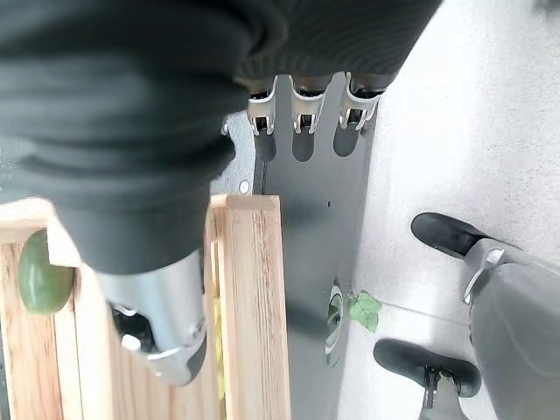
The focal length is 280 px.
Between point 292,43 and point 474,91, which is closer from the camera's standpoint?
point 292,43

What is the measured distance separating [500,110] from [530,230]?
0.740ft

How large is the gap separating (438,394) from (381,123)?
519mm

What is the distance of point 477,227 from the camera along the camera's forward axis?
531 mm

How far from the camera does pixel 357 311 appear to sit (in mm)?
606

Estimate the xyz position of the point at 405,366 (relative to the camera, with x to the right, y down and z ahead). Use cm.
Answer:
(27.4, 28.2, 54.7)

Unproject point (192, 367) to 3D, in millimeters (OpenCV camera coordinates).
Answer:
(-24, 45, 87)

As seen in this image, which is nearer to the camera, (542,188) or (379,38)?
(379,38)

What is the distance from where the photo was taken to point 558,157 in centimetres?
47.5

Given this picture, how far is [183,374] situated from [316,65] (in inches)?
4.07

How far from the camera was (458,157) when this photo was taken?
53.8cm

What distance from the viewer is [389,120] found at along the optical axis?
58.6 cm

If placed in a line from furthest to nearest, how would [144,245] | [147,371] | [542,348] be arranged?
[542,348] → [147,371] → [144,245]

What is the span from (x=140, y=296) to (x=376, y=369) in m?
0.672

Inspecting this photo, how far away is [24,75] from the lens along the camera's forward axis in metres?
0.042

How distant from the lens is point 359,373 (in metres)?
0.622

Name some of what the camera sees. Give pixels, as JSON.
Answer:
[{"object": "stray green leaf", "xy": [364, 309]}]

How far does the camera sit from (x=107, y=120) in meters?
0.046
